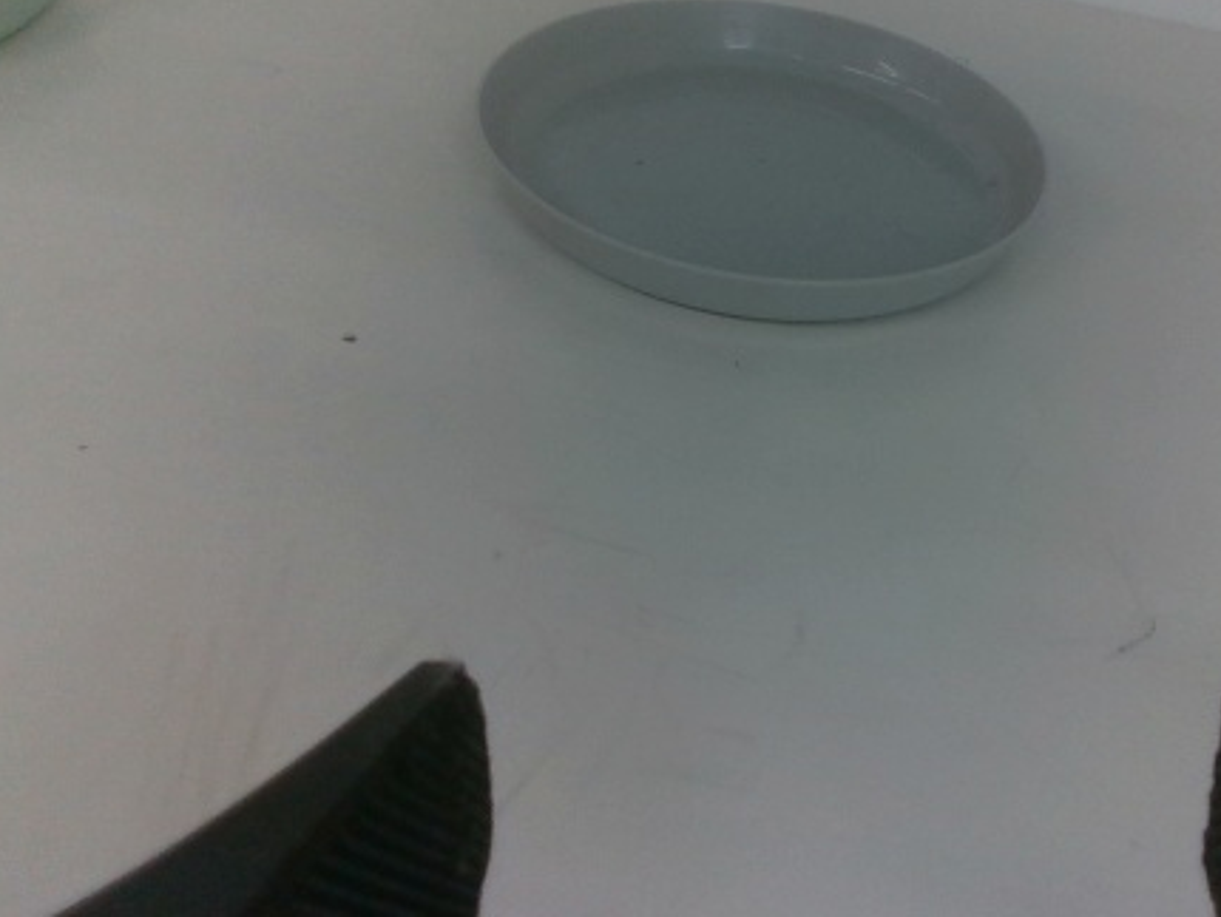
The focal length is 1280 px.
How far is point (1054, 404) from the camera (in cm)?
35.4
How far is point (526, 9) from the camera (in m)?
0.508
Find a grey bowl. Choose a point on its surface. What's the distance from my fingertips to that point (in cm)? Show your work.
Where the fingertips would meet: pixel (852, 758), depth ≈ 11.9 cm
Grey bowl: pixel (756, 154), depth ≈ 43.8 cm
Ahead = object depth - fingertip depth = 43.8 - 11.9 = 31.9 cm
Right of the fingertips ≈ -1.3 cm
Down from the fingertips ≈ -12.0 cm
Straight-line distance = √(ahead² + right² + down²) = √(31.9² + (-1.3)² + (-12.0)²) = 34.1 cm
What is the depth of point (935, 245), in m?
0.407
